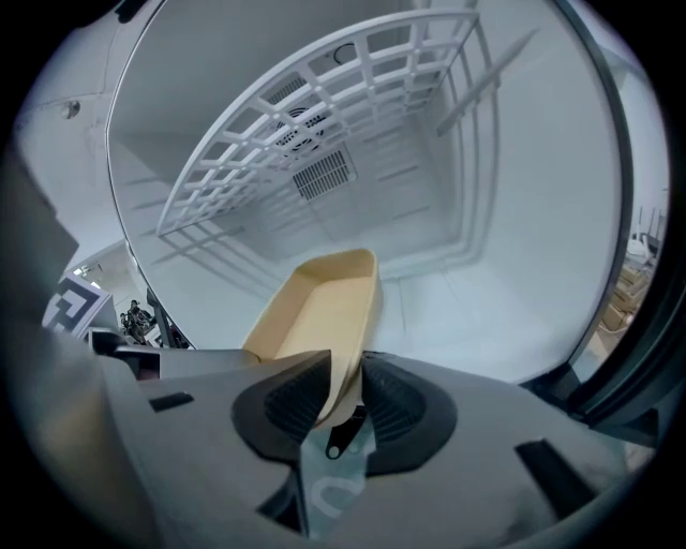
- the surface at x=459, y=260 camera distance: 0.19 meters
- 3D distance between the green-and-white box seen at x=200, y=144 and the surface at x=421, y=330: not in the image
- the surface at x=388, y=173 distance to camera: 0.20 meters
